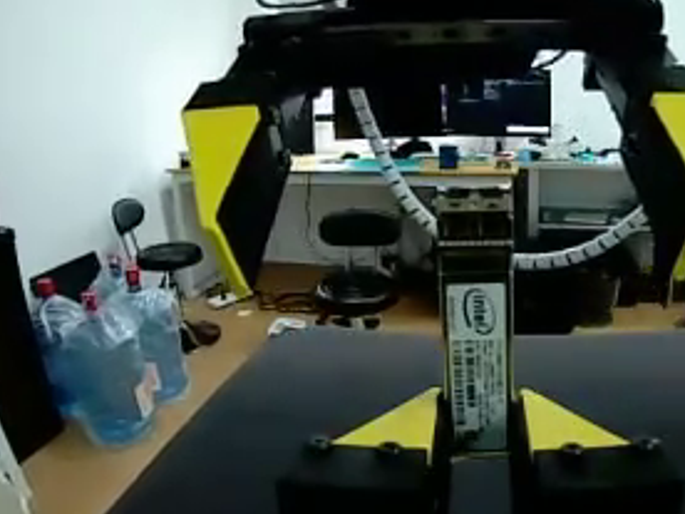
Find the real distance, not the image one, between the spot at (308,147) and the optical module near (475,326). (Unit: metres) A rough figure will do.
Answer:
3.06 m
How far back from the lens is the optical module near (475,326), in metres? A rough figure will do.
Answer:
0.10 m
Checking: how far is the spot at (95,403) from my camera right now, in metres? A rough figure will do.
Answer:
1.61 m
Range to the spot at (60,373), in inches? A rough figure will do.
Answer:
64 in
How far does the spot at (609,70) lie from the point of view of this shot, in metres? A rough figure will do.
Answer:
0.13 m
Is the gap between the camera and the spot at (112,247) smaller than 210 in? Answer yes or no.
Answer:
yes
